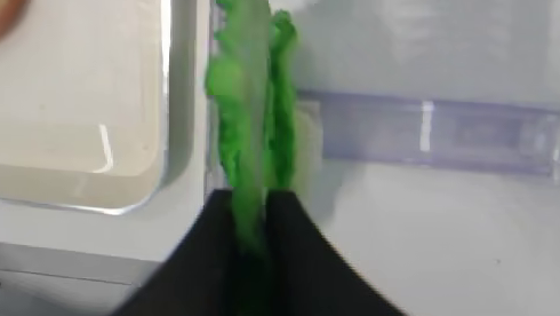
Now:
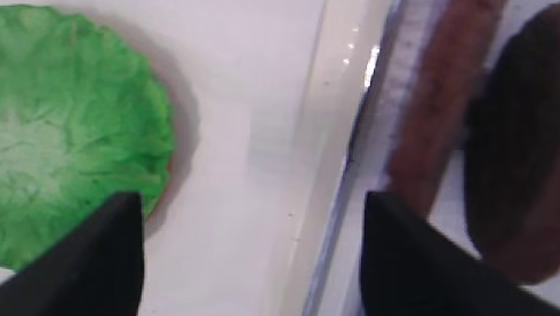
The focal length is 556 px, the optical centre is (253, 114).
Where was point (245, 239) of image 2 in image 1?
[111, 22]
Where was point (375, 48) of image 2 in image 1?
out of view
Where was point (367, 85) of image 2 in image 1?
out of view
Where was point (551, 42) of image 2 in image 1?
out of view
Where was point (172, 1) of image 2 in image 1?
out of view
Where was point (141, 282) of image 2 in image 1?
on the gripper
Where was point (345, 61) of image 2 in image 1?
out of view
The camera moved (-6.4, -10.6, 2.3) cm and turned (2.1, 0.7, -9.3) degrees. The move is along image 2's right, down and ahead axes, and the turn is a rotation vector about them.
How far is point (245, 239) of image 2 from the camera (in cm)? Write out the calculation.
Same point in image 1: (111, 22)
Lens distortion: small
Without the rotation = (111, 22) rotated by (-2.1, -0.7, 9.3) degrees = (120, 20)
Disparity in y = 20 − 239 = -219 px
Pixels from centre = 20 − 114 = -94 px
Depth = (focal length × move down − pixels from centre × move ahead) ÷ disparity = (556 × (-10.6) − (-94) × 2.3) ÷ (-219) = (-5893.6 − (-216.2)) ÷ (-219) = -5677.4 ÷ (-219) = 25.9 cm
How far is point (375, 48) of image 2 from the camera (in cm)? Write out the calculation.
Same point in image 1: out of view, so can't triangulate
Estimated depth ≈ 23.9 cm
